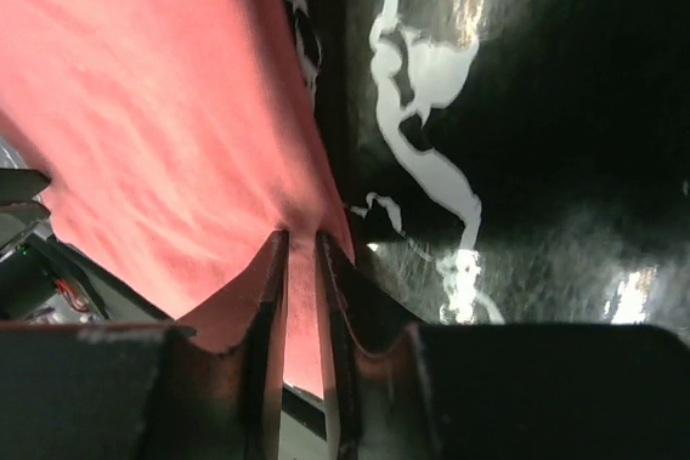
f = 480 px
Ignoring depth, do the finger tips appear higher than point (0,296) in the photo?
yes

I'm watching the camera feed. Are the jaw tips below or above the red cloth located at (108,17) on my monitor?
below

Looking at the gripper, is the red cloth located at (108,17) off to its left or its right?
left

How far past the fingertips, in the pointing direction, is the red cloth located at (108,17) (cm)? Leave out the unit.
4.2

